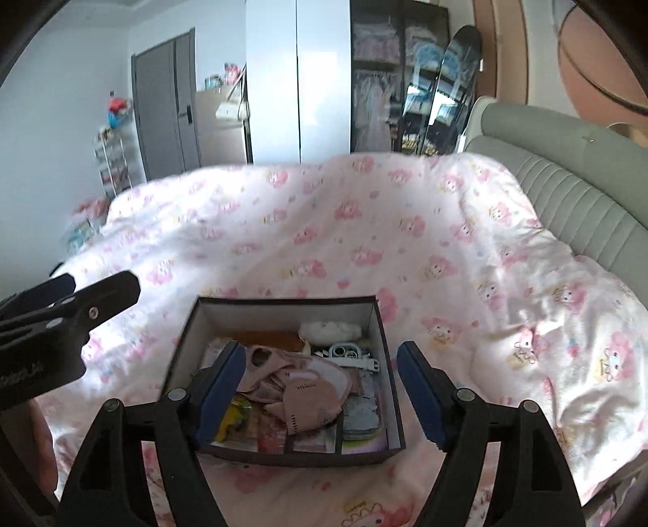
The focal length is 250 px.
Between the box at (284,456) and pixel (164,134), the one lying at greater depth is pixel (164,134).
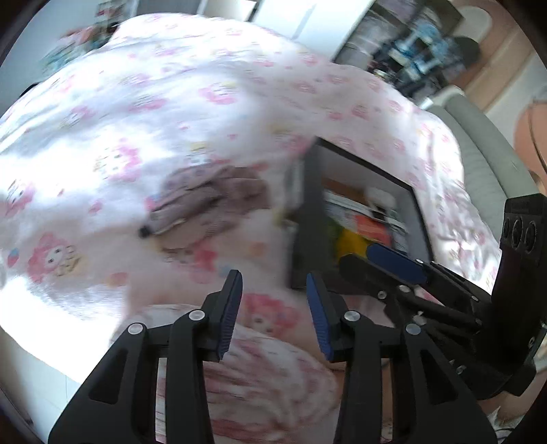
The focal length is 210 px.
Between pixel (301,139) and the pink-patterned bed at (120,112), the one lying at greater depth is pixel (301,139).
